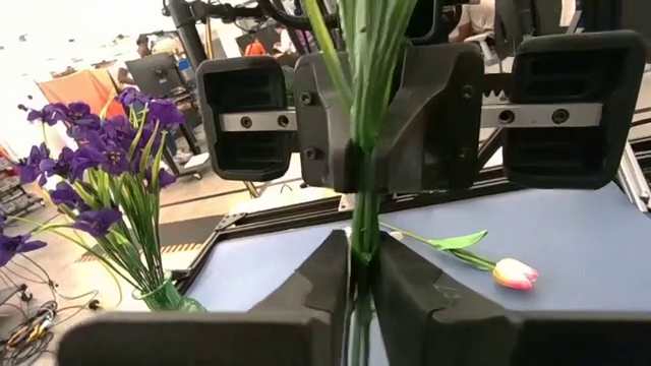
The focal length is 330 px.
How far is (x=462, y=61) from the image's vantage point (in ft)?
0.39

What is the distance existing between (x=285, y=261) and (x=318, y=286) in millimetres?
539

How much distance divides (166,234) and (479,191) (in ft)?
9.78

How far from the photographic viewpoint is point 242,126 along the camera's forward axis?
161 millimetres

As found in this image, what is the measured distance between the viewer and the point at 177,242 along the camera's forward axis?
2784 mm

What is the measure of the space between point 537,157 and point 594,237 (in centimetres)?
39.1

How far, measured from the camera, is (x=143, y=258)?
1.256 feet

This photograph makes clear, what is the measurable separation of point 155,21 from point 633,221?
15.587 feet

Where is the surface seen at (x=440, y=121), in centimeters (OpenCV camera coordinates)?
(4.3, -2.5, 12.6)

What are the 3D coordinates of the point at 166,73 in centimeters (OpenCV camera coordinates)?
(-187.6, -130.0, 378.5)

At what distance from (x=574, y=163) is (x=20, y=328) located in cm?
319.2

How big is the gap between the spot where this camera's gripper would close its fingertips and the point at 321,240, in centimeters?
51.5

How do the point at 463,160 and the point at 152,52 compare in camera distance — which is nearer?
the point at 463,160

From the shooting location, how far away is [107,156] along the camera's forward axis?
0.30 m

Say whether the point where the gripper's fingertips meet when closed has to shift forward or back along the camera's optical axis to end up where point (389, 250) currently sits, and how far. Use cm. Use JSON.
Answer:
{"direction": "back", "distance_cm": 2.1}

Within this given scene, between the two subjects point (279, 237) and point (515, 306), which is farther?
point (279, 237)

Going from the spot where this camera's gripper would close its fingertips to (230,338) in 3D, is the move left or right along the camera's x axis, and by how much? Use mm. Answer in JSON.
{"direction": "left", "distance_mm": 21}

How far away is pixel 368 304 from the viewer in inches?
3.97

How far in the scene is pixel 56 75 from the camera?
3.91 m

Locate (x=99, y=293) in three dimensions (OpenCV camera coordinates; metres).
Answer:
(-1.694, 0.793, 2.409)

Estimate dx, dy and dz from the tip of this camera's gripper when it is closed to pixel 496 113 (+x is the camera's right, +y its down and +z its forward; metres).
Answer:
(0.059, -0.049, 0.024)

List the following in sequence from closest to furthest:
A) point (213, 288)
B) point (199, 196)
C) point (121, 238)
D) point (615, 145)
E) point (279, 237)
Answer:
point (615, 145) → point (121, 238) → point (213, 288) → point (279, 237) → point (199, 196)

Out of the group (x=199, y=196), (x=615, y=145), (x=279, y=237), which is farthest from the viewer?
(x=199, y=196)

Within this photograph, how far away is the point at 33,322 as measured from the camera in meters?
2.25

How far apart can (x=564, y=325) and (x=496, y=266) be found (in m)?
0.42

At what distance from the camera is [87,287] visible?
99.65 inches

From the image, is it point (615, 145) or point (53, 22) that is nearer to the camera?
point (615, 145)
